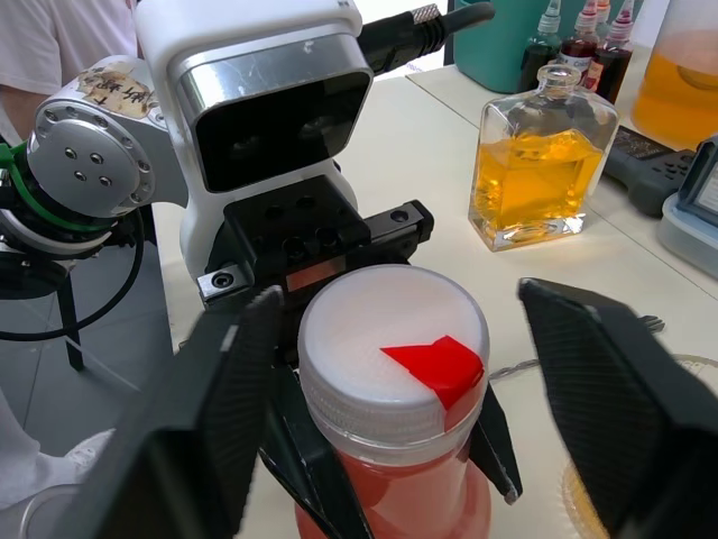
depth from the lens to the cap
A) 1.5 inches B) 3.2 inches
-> B) 3.2 inches
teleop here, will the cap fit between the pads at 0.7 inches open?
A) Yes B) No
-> B) No
